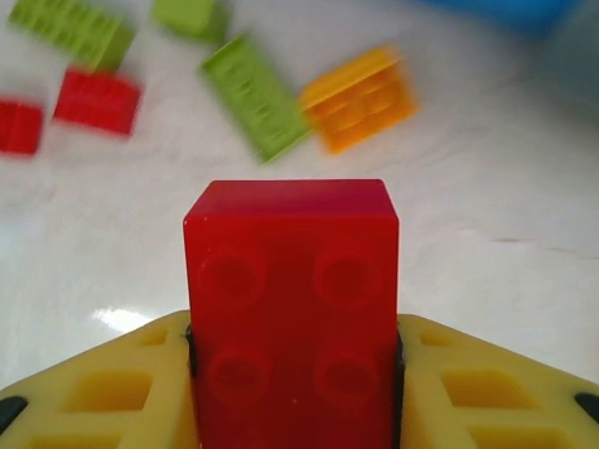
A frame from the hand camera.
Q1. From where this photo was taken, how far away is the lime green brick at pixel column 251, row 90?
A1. 25.3 cm

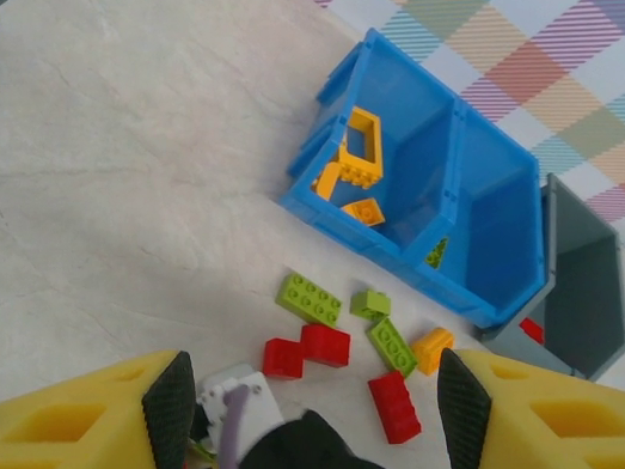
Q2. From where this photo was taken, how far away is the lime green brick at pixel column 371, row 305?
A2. 49.2 cm

